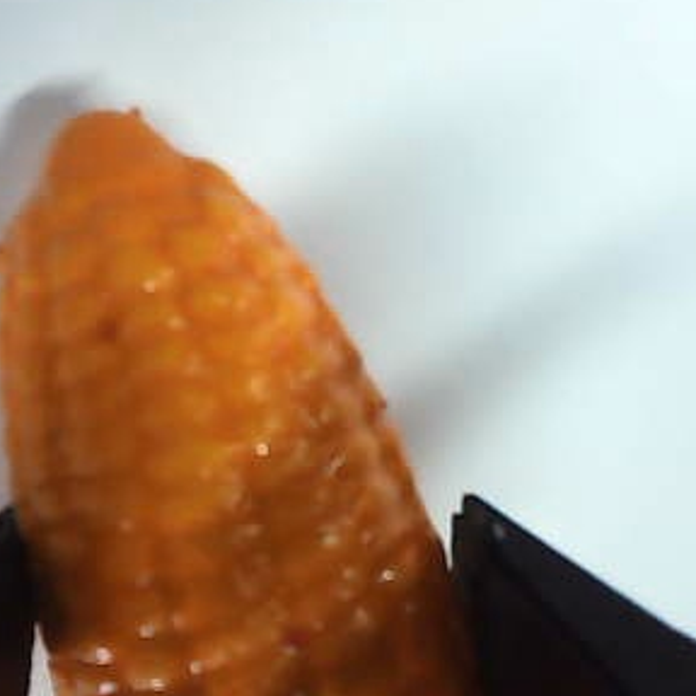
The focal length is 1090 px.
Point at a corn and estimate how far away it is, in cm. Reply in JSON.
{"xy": [221, 578], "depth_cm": 11.0}
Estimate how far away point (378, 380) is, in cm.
15.8
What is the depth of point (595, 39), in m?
0.16
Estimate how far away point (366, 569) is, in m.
0.11
